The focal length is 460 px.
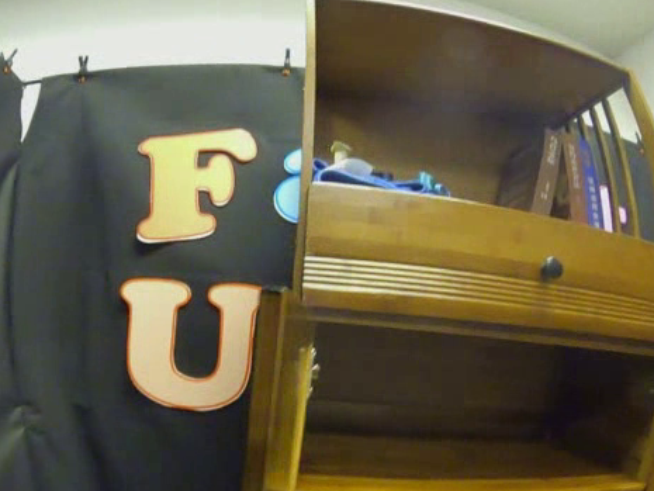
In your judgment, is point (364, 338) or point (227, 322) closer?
point (364, 338)

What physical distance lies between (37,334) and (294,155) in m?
0.761

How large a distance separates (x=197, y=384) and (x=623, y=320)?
0.796m

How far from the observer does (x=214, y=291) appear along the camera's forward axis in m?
0.914

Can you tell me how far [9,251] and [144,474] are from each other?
0.683 m

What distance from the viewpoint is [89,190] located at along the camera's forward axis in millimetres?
990

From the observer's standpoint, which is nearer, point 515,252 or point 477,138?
point 515,252

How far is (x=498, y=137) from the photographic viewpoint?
0.975 m

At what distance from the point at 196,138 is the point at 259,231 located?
32.3 centimetres

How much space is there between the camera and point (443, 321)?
0.479m

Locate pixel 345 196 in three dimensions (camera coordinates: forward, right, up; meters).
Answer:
(0.505, 0.022, 0.063)

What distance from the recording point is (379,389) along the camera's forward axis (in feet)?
2.518

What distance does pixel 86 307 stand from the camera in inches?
35.95

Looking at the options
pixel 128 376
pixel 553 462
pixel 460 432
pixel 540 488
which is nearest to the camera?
pixel 540 488

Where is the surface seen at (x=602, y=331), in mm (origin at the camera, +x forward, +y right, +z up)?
(487, 354, -93)

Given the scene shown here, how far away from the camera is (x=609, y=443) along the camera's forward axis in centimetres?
59.3

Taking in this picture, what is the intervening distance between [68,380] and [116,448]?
0.214 m

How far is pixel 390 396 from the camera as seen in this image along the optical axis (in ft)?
2.519

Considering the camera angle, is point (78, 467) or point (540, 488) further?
point (78, 467)

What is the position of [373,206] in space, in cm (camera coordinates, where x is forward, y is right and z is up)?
(50.4, 5.2, 5.1)

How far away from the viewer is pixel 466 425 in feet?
2.543

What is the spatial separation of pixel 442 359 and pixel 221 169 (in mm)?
669

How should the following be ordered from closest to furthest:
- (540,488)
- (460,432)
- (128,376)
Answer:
(540,488) → (460,432) → (128,376)
